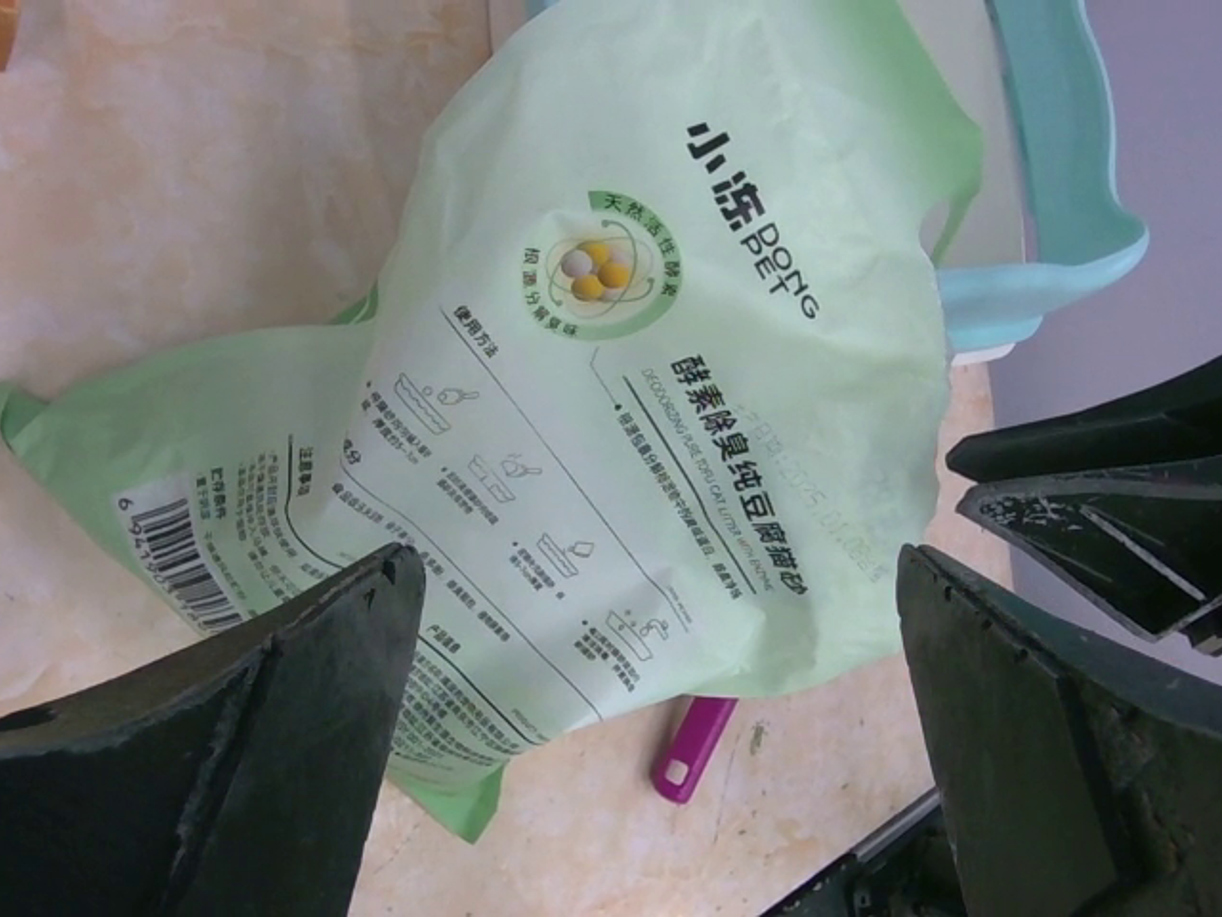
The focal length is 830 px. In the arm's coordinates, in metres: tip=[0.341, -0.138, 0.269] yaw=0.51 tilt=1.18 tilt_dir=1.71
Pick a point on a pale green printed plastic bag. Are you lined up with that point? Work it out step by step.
Pale green printed plastic bag: at (623, 405)
Spot straight below the gripper: (253, 585)
Error right in the image ≈ 0.064 m
Error up in the image ≈ 0.056 m
Image right, in the arm's axes = (cos(yaw), sin(yaw)) = (cos(0.51), sin(0.51)) = (0.873, 0.488)
Image up, in the arm's axes = (-sin(yaw), cos(yaw)) = (-0.488, 0.873)
Move = error right × image right + error up × image up = 0.064 × (0.873, 0.488) + 0.056 × (-0.488, 0.873) = (0.029, 0.080) m
New position = tip + move = (0.341, -0.138) + (0.029, 0.080) = (0.370, -0.058) m
Length of the move = √(0.029² + 0.080²) = 0.085 m
Lined up (within 0.02 m)? 0.085 ≥ 0.02, so no
